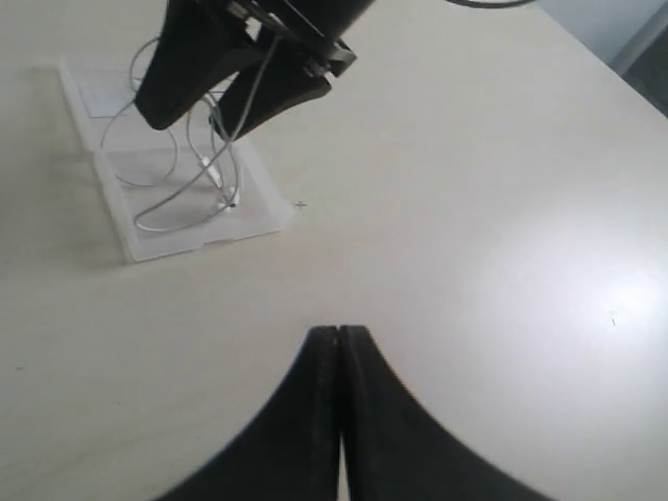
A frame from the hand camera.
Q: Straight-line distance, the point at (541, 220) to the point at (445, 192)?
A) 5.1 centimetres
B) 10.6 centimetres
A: B
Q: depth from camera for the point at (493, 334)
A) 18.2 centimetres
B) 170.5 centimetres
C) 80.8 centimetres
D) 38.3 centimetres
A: D
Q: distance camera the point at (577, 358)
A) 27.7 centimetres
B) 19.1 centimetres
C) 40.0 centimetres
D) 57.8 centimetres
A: C
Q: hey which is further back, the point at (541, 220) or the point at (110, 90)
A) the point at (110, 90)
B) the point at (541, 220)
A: B
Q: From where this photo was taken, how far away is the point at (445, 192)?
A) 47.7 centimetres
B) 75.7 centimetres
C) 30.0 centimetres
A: A
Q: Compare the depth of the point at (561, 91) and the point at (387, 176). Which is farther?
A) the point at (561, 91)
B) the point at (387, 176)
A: A
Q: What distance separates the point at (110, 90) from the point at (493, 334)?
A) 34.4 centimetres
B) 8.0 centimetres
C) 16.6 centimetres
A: A
